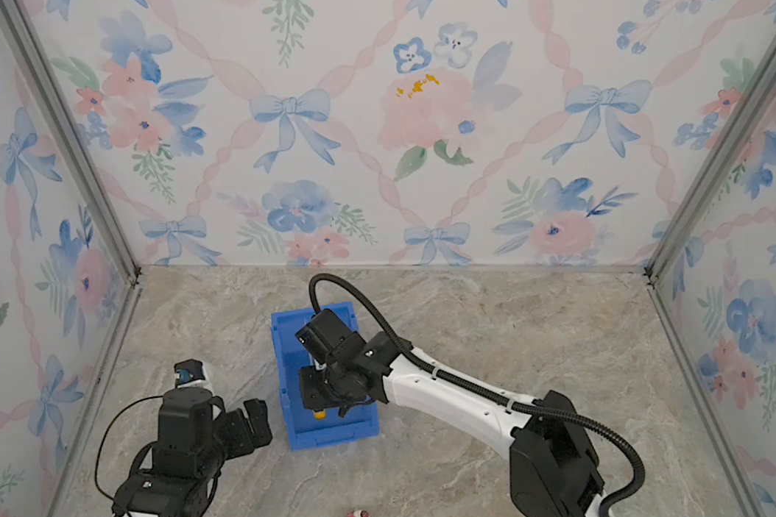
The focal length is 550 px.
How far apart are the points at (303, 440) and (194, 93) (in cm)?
62.5
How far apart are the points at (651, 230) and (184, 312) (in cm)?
101.4
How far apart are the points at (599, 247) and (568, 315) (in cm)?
19.8
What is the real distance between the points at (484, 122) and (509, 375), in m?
0.472
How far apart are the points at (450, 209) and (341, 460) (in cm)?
56.1
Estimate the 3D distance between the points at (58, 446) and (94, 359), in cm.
21.1
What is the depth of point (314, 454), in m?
0.950
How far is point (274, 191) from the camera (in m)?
1.110
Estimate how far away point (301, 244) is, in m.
1.213
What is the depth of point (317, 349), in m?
0.751
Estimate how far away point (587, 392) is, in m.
1.029
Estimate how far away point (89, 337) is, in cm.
110.2
